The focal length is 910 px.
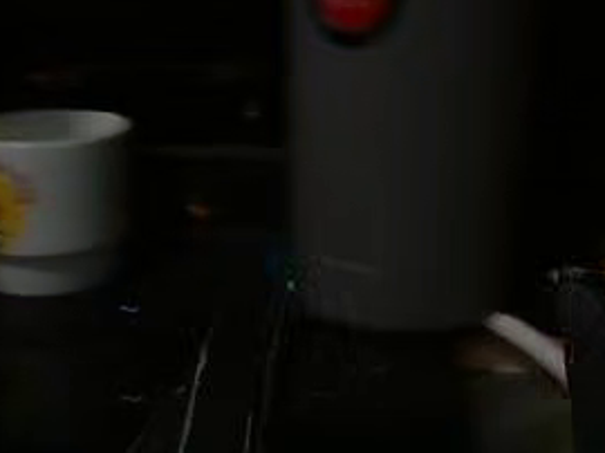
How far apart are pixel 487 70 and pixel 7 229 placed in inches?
9.52

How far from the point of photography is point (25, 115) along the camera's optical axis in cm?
49.8

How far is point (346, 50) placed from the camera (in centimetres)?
39.4

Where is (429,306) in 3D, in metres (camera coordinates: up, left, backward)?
(-0.037, -0.060, -0.426)

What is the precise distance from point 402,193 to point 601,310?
316mm

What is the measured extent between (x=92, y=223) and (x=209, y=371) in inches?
15.34

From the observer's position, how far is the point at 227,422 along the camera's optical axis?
0.079m

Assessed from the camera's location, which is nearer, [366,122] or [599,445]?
[599,445]

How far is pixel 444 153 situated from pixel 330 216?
63mm

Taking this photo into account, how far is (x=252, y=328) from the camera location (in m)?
0.091

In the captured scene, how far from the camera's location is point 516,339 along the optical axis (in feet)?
1.452

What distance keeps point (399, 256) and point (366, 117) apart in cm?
6.7

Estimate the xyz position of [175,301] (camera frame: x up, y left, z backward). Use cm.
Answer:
(-3.7, 6.3, -46.8)

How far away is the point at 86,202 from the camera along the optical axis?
459mm

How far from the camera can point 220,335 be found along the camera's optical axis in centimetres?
9.0

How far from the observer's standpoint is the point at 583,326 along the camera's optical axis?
10.0 centimetres

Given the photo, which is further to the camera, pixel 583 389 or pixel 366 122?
pixel 366 122

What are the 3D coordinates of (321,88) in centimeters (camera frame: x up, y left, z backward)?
(6.3, -0.9, -41.0)

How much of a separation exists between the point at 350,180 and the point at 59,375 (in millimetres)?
151

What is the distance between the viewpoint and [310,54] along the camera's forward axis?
16.10 inches
